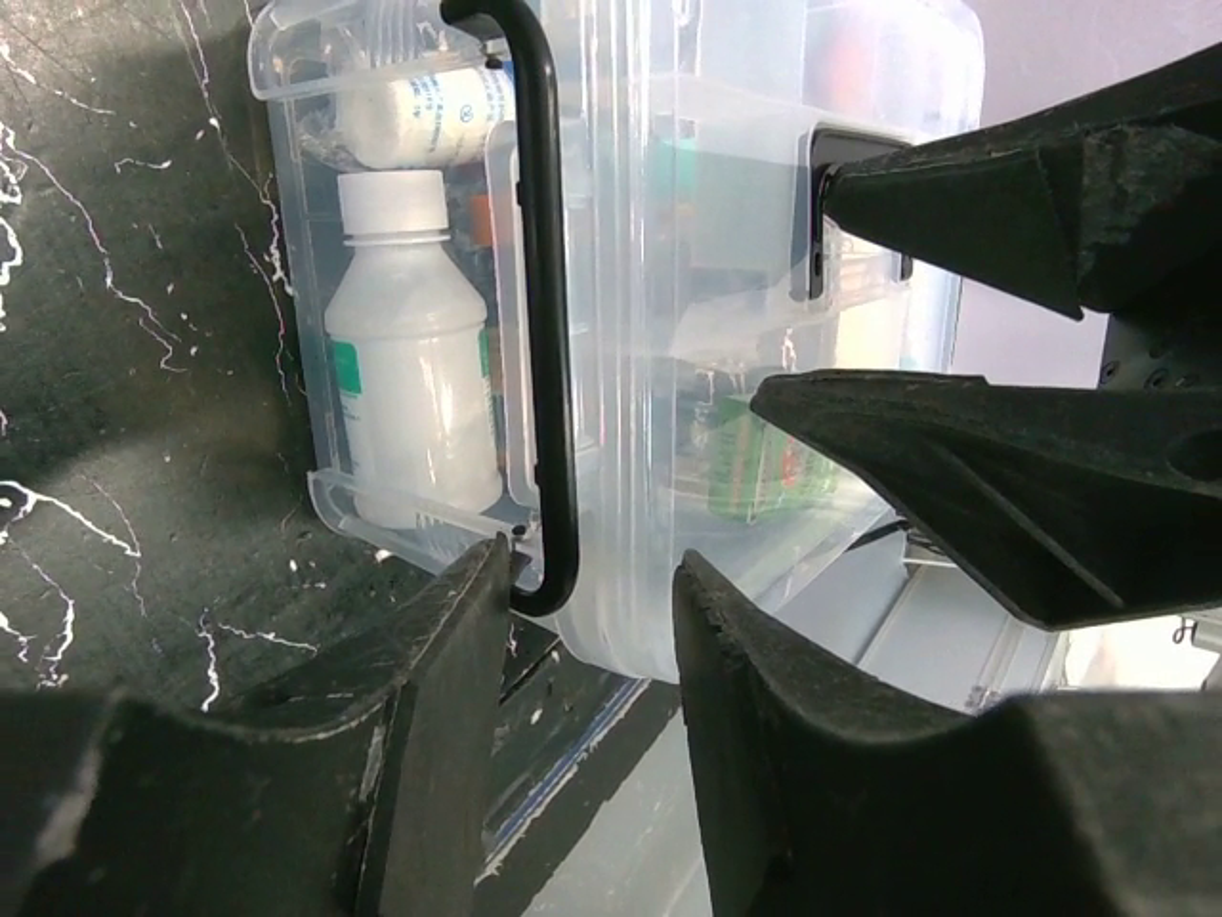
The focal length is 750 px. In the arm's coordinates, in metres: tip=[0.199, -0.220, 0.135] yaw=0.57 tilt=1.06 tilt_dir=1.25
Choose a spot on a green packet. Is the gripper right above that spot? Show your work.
Green packet: at (766, 476)
Going straight down, the gripper lands at: (588, 559)
Error right in the image ≈ 0.059 m
Error up in the image ≈ 0.005 m
Image right, in the arm's axes = (cos(yaw), sin(yaw)) = (cos(0.57), sin(0.57)) = (0.842, 0.540)
Image up, in the arm's axes = (-sin(yaw), cos(yaw)) = (-0.540, 0.842)
Move = error right * image right + error up * image up = 0.059 * (0.842, 0.540) + 0.005 * (-0.540, 0.842) = (0.047, 0.036) m
Target = tip + move = (0.199, -0.220) + (0.047, 0.036) = (0.246, -0.184) m
Length of the move = sqrt(0.047^2 + 0.036^2) = 0.059 m
Lined up (within 0.02 m)? 0.059 >= 0.02, so no
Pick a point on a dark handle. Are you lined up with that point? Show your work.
Dark handle: at (537, 153)
Going straight down, the gripper lands at: (588, 559)
Error right in the image ≈ -0.016 m
Error up in the image ≈ 0.073 m
Image right, in the arm's axes = (cos(yaw), sin(yaw)) = (cos(0.57), sin(0.57)) = (0.842, 0.540)
Image up, in the arm's axes = (-sin(yaw), cos(yaw)) = (-0.540, 0.842)
Move = error right * image right + error up * image up = -0.016 * (0.842, 0.540) + 0.073 * (-0.540, 0.842) = (-0.053, 0.053) m
Target = tip + move = (0.199, -0.220) + (-0.053, 0.053) = (0.146, -0.167) m
Length of the move = sqrt((-0.053)^2 + 0.053^2) = 0.075 m
Lined up (within 0.02 m)? 0.075 >= 0.02, so no
